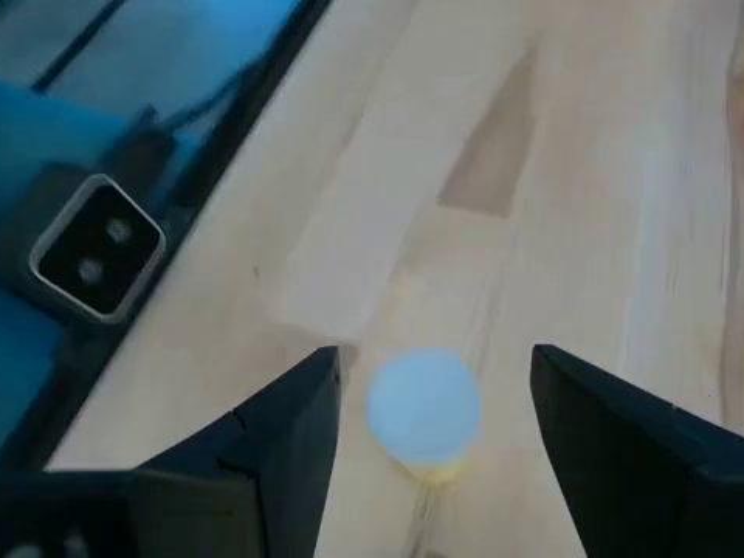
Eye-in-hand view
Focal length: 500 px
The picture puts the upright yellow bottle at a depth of 113 millimeters.
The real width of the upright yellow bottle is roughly 26 millimeters.
